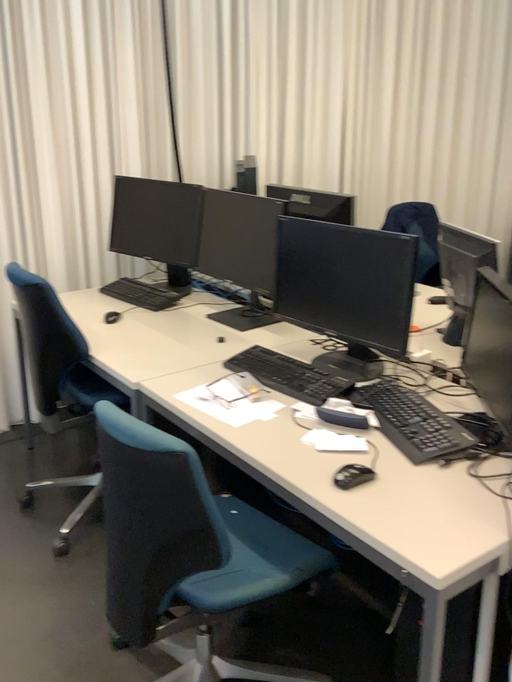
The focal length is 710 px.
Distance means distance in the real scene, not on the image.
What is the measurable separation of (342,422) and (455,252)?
2.97 ft

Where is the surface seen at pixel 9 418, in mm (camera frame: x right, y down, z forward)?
(-1237, 392, 3537)

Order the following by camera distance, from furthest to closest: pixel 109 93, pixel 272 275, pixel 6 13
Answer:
pixel 109 93 → pixel 6 13 → pixel 272 275

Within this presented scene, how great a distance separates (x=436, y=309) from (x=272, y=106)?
5.81 feet

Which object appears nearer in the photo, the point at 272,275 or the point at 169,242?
the point at 272,275

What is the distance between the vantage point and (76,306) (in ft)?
9.98

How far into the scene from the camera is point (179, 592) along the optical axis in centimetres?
177

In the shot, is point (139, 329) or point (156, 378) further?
point (139, 329)

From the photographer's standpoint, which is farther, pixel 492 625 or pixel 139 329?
pixel 139 329

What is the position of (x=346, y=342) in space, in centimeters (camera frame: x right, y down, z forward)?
(31, 0, 245)

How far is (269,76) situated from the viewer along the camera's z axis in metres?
3.91

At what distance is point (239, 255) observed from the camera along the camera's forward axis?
2.76 m

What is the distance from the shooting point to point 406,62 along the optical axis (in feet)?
14.8

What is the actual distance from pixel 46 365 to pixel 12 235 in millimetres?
1108

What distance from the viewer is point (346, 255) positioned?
2.20m

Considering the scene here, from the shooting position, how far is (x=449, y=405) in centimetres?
207

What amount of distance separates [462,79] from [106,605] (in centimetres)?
435

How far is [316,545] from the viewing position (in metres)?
2.09

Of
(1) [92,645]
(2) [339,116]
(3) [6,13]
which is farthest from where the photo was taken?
(2) [339,116]

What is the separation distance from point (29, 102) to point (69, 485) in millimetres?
1744

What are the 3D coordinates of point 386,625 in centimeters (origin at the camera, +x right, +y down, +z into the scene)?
(39, 85, 217)

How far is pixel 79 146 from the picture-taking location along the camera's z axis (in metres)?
3.39

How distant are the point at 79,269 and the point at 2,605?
1754 millimetres
